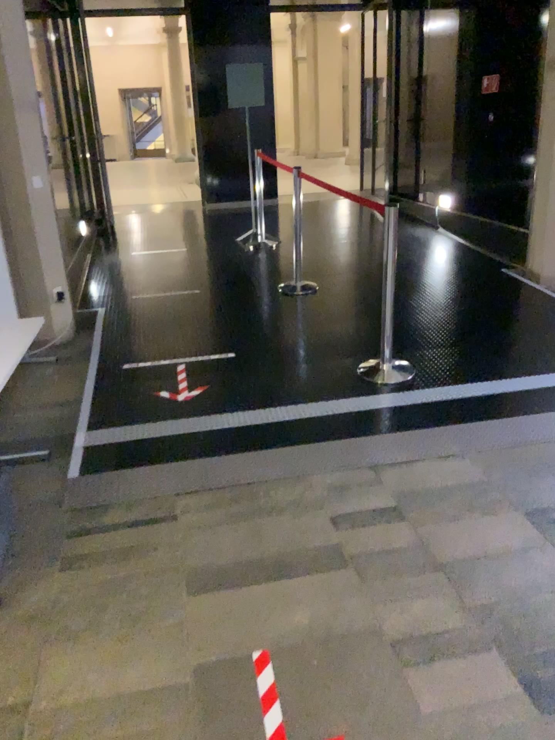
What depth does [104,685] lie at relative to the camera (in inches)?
71.0

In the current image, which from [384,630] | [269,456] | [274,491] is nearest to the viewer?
[384,630]

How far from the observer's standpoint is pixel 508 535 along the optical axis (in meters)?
2.37

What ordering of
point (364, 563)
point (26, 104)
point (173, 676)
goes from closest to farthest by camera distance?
point (173, 676)
point (364, 563)
point (26, 104)

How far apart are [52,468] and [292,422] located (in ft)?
4.00

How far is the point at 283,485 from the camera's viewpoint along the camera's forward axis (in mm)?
2773

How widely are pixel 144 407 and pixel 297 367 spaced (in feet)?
3.29

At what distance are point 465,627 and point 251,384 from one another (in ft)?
6.68

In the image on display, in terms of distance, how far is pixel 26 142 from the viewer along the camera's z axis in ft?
14.6

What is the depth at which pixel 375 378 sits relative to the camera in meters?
3.71

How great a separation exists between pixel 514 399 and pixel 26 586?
264cm

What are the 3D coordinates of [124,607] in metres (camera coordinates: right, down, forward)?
(-0.51, 0.83, 2.09)

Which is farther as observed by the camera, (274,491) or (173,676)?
(274,491)

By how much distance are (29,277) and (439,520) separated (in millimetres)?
3453

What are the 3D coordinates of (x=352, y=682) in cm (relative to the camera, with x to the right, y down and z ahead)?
(22, 92, 177)

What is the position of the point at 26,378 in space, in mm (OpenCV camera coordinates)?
(-1659, 111, 4098)

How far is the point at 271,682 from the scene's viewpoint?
1783 mm

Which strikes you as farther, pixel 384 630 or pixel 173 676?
pixel 384 630

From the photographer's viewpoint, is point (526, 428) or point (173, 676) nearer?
point (173, 676)

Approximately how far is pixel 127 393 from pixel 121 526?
1247 millimetres

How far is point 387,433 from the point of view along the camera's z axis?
319 centimetres

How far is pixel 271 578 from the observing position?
2.21m

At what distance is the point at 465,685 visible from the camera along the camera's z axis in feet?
5.73
